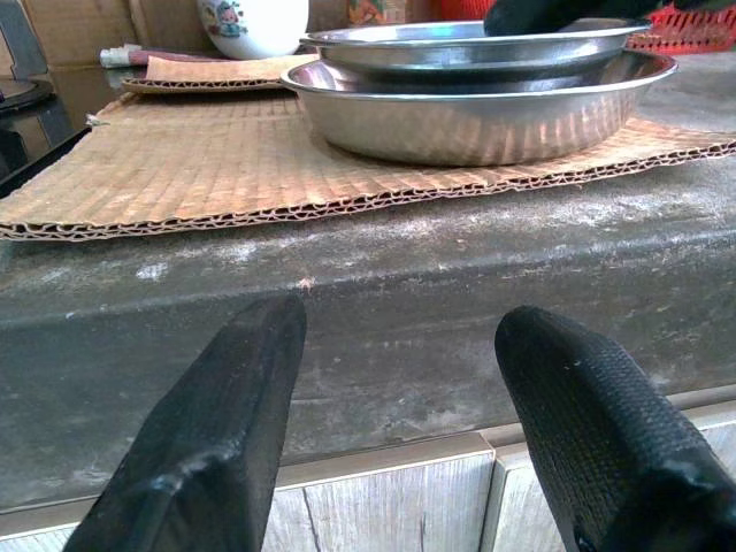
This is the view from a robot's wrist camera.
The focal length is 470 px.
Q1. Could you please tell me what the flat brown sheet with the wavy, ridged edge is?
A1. It is a piece of corrugated cardboard.

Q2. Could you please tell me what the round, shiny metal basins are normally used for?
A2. They are normally used for holding, washing or preparing food.

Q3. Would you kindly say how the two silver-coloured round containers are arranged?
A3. Stacked, one inside the other

Q4. farther from camera: the spot at <452, 415> or the spot at <343, 365>?
A4. spot at <452, 415>

Q5. At what distance from the camera does the spot at <705, 220> appear? Give it in inches. Just the number.
A5. 5.9

